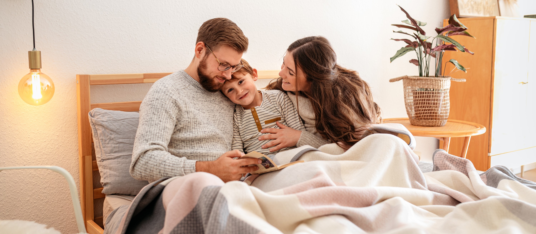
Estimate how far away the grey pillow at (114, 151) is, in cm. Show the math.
Edge pixels: (113, 110), (124, 194)
True size ≈ 32.0 cm
Apparent size = √((124 − 113)² + (194 − 110)²) = 85 px
Focal length ≈ 360 px
Distance from the camera = focal length × true size ÷ apparent size = 360 × 32.0 ÷ 85 = 135.5 cm
